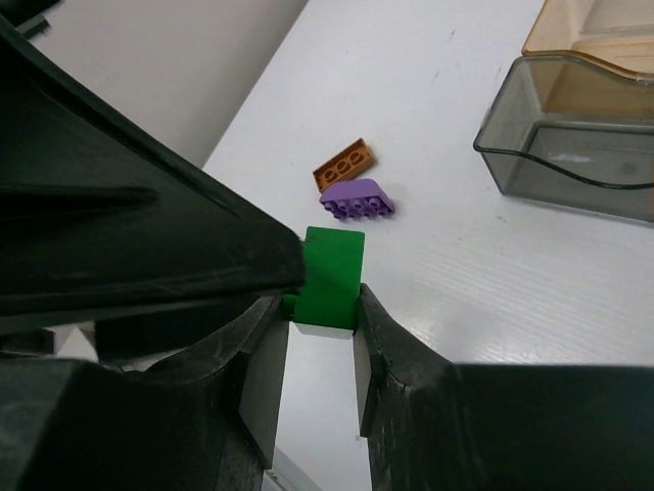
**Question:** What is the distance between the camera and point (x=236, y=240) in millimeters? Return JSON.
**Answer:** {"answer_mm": 85}

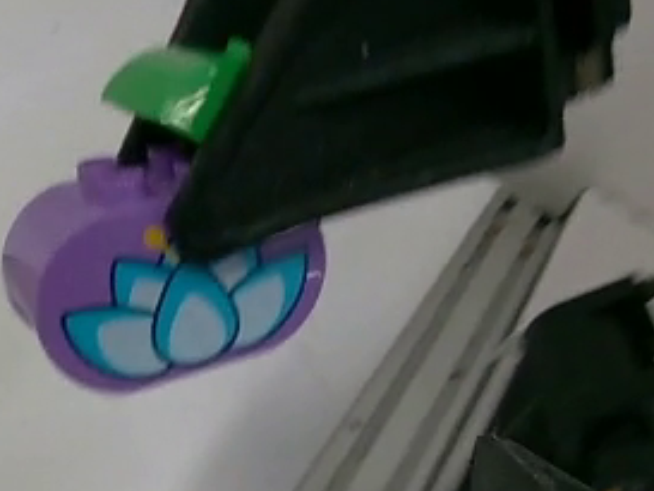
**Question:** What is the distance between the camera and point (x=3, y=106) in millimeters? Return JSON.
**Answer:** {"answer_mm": 624}

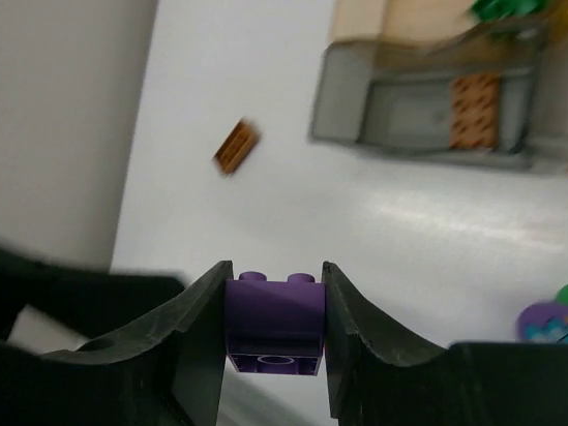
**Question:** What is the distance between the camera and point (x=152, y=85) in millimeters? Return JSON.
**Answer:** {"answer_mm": 643}

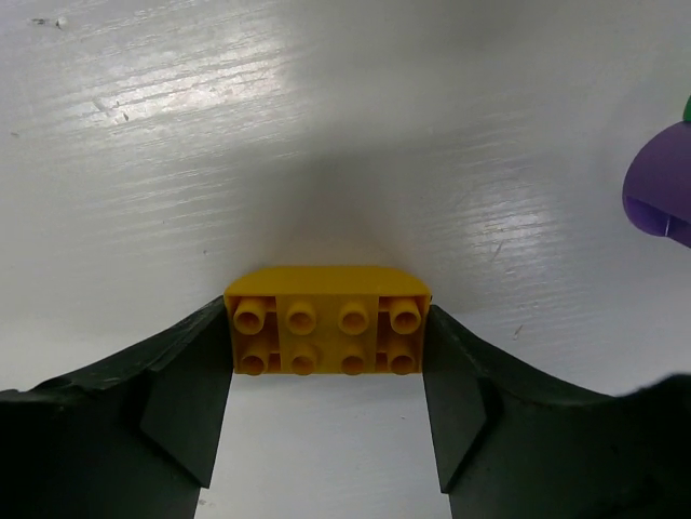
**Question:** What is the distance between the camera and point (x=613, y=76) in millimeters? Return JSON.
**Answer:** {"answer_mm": 124}

